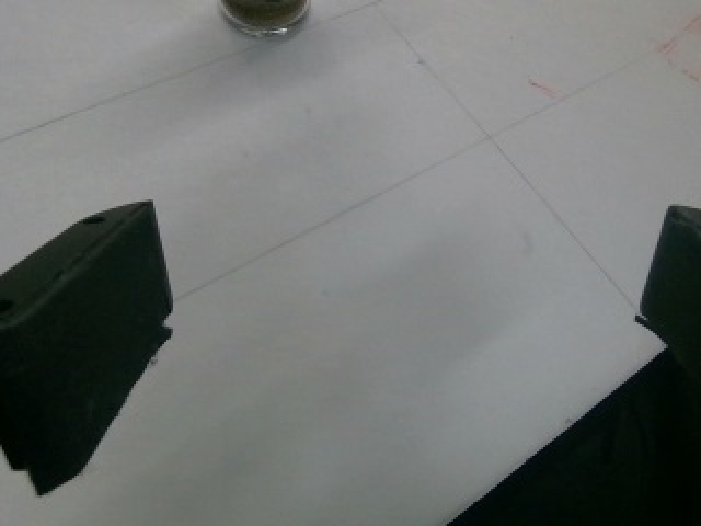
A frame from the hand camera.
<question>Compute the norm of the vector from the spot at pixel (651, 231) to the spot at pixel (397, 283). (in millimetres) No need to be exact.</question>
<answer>110 millimeters</answer>
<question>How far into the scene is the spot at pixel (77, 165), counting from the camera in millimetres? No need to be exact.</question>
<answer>186 millimeters</answer>
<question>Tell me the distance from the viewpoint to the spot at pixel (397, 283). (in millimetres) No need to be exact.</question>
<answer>173 millimeters</answer>
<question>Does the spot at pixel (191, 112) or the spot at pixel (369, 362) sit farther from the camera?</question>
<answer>the spot at pixel (191, 112)</answer>
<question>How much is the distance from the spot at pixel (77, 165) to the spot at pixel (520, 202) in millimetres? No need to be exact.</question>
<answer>174 millimeters</answer>
